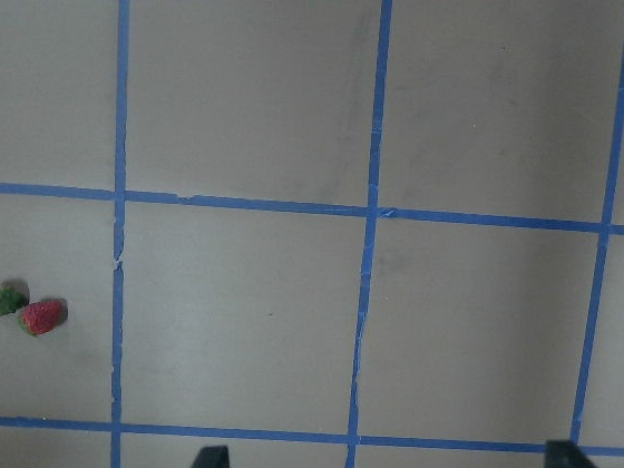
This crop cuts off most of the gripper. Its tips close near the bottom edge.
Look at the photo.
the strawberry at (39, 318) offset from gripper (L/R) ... left 302 mm
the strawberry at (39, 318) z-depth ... 485 mm
